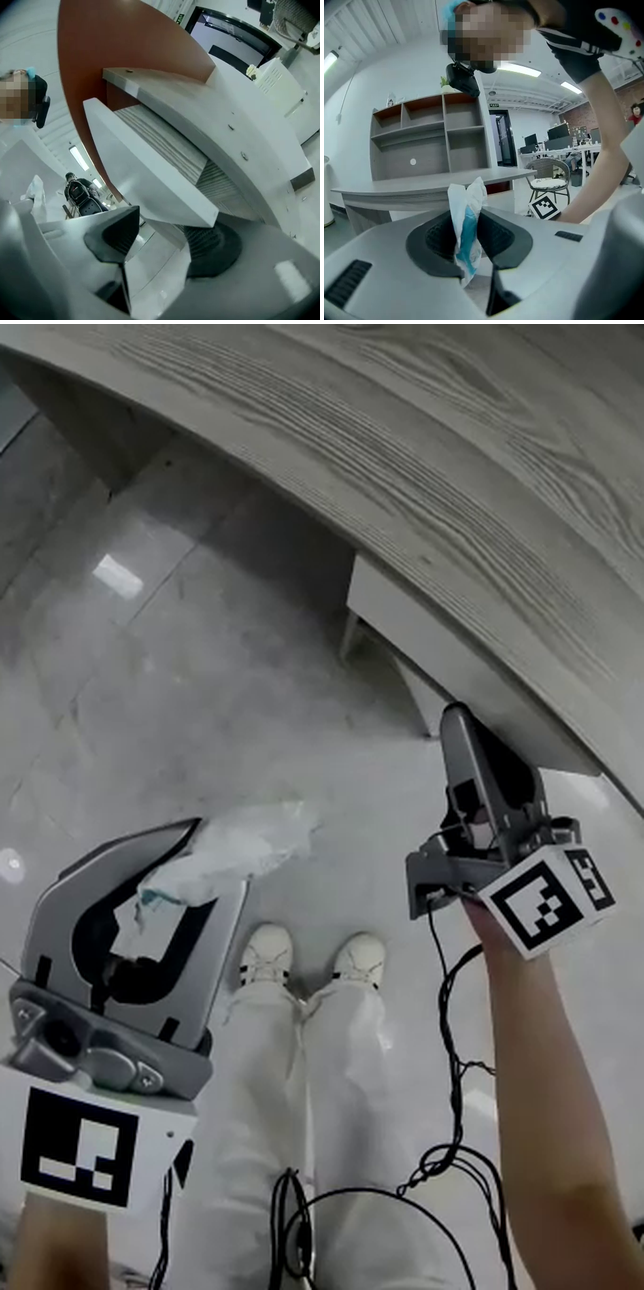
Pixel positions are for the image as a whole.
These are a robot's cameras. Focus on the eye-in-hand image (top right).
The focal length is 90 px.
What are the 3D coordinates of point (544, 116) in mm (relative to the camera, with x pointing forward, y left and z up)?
(4098, -3046, 2102)

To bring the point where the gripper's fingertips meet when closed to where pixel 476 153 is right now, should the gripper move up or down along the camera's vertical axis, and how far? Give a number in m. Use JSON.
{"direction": "up", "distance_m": 0.104}

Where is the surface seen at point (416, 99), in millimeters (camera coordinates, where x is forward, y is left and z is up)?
(498, 470, 441)

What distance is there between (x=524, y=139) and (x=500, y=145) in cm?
122.1

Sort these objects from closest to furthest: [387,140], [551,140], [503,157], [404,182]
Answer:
1. [404,182]
2. [387,140]
3. [551,140]
4. [503,157]

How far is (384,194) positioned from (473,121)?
71.2 centimetres

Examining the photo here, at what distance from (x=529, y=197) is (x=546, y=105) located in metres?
4.436

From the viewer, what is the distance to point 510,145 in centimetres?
378.6

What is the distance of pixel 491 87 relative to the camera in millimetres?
2330

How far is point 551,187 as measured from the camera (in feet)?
2.794

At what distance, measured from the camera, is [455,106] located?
0.682m

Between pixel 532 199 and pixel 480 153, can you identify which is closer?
pixel 480 153

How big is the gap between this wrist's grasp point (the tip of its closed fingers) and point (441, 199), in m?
0.184

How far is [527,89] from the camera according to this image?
2.680 m

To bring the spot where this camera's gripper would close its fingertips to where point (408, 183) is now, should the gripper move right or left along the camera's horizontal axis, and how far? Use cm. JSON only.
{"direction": "left", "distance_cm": 30.5}

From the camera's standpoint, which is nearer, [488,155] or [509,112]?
[488,155]

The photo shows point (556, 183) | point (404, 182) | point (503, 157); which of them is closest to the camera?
point (404, 182)

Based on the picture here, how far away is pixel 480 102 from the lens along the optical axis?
0.616 m

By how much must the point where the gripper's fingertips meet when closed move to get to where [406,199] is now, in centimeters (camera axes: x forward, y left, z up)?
(10.4, 22.2, -6.7)

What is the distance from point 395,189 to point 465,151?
529 millimetres

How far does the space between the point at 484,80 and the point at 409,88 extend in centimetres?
227.5

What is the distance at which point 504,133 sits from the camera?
393.9cm

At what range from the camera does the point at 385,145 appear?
526 millimetres

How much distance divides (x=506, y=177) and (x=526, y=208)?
4.385ft

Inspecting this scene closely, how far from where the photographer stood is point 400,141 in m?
0.561

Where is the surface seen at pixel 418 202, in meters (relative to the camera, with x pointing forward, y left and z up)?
(0.227, 0.195, -0.130)

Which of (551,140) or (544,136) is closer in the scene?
(551,140)
